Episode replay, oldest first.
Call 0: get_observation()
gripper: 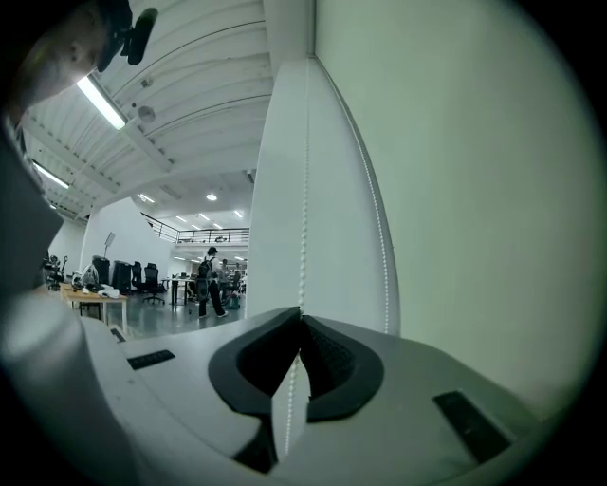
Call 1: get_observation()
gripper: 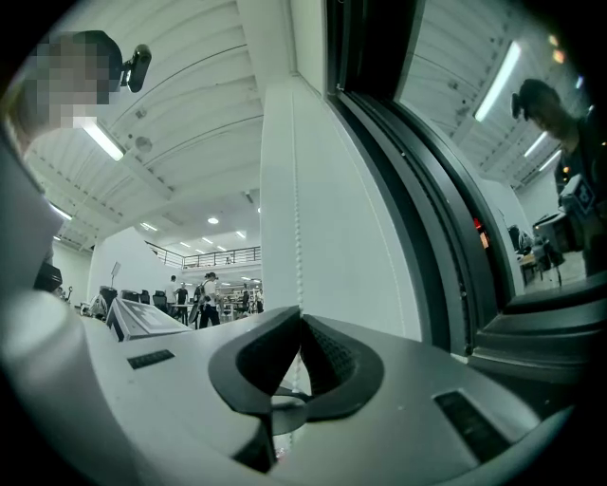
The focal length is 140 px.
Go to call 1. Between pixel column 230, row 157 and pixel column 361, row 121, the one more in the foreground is pixel column 361, row 121.
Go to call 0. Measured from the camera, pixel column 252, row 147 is 1.44 meters away.
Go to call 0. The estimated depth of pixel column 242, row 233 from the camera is 3.60 meters.
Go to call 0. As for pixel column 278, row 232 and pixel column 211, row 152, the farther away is pixel column 211, row 152.
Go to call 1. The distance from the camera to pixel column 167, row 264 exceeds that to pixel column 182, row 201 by 1.31 meters.
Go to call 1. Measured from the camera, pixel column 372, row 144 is 0.27 meters away.
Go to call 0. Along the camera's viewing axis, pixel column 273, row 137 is 0.28 meters out.
